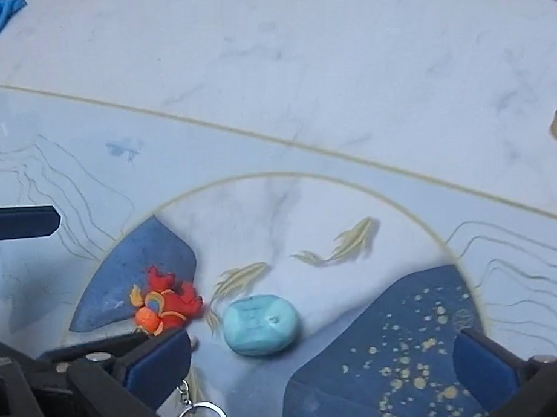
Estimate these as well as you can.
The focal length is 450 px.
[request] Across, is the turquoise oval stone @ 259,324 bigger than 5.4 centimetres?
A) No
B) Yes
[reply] A
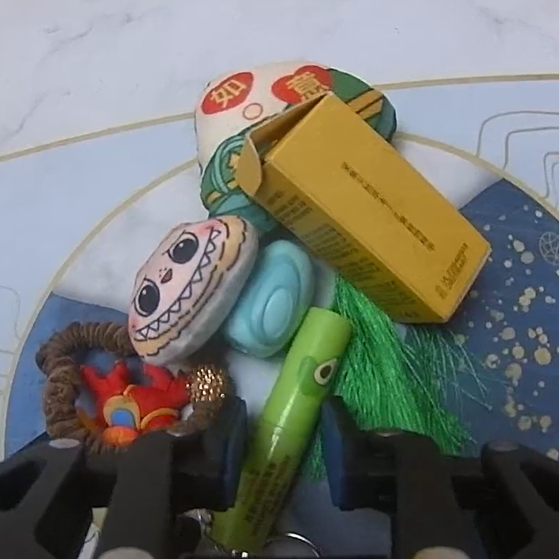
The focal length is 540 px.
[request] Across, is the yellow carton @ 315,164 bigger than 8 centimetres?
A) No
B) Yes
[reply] A
